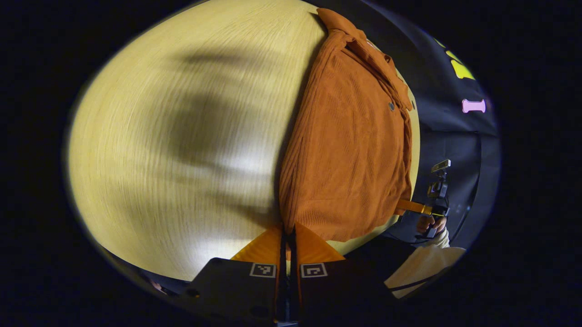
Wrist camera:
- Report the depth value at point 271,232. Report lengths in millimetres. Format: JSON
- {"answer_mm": 127}
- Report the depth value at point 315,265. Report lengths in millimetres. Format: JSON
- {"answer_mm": 69}
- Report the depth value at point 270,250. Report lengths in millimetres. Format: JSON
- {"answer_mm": 94}
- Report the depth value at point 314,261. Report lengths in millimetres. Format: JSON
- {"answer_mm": 77}
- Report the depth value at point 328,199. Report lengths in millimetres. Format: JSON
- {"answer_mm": 192}
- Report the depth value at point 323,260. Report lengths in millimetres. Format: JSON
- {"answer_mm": 77}
